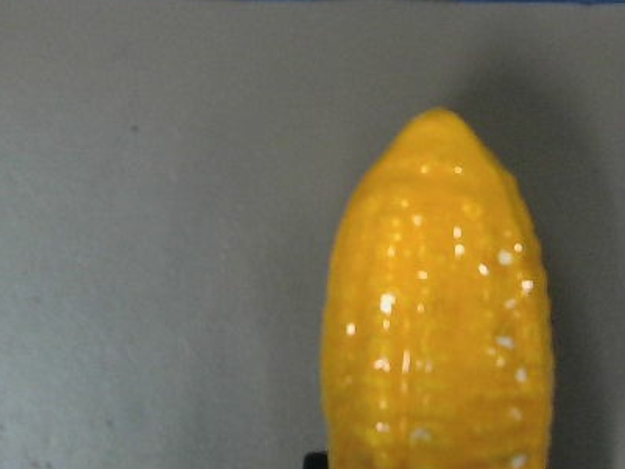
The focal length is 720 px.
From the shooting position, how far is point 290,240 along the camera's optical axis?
0.151m

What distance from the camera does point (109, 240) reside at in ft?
0.497

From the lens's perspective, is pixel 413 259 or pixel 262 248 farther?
pixel 262 248

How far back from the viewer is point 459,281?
112 millimetres

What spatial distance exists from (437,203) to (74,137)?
0.076 meters

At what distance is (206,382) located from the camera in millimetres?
157

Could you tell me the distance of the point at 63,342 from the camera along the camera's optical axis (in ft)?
0.512

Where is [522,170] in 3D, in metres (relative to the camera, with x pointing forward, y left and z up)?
(0.146, -0.044, 0.013)

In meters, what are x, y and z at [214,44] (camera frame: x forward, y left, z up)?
(0.143, 0.019, 0.037)

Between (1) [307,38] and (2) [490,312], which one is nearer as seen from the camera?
(2) [490,312]

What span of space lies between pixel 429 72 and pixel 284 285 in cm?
5.3

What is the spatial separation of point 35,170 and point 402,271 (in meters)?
0.081

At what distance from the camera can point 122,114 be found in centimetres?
14.7

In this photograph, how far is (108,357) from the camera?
0.156 metres

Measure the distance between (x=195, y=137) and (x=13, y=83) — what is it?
36 millimetres

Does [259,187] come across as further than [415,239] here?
Yes

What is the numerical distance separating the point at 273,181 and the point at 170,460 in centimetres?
6.6

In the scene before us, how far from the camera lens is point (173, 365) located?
15.7cm

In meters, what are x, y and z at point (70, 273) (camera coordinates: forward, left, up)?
(0.153, 0.049, -0.008)

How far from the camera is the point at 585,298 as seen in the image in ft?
0.497

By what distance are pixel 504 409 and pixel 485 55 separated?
71 millimetres
